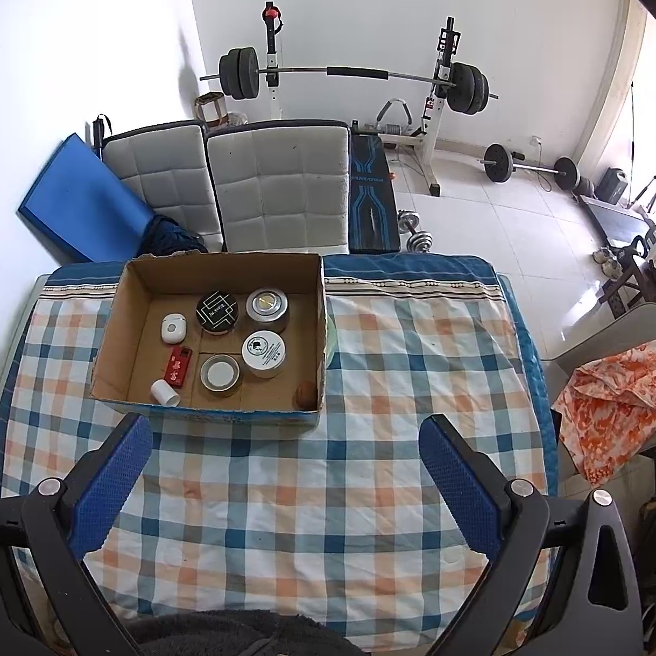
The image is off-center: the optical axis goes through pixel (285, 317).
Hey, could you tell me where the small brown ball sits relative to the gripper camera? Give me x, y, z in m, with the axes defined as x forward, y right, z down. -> (0.518, 0.034, 0.112)
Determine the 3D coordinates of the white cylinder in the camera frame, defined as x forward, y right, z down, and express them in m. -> (0.494, -0.188, 0.112)
